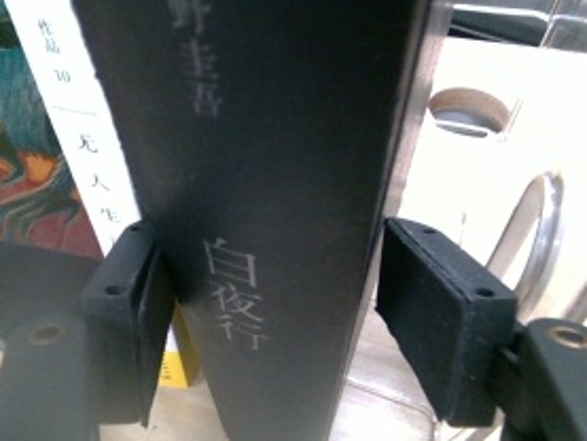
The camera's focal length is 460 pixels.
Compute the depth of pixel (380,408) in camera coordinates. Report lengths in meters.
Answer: Somewhere near 0.185 meters.
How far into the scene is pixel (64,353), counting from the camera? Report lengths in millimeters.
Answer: 58 millimeters from the camera.
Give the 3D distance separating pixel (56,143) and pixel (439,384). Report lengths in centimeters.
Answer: roughly 11.4 centimeters
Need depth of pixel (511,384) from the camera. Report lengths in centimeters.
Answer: It's about 7.2 centimeters away.
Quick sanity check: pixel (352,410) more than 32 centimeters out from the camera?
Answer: No.
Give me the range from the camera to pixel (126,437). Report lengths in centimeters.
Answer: It's roughly 17.1 centimeters from the lens.
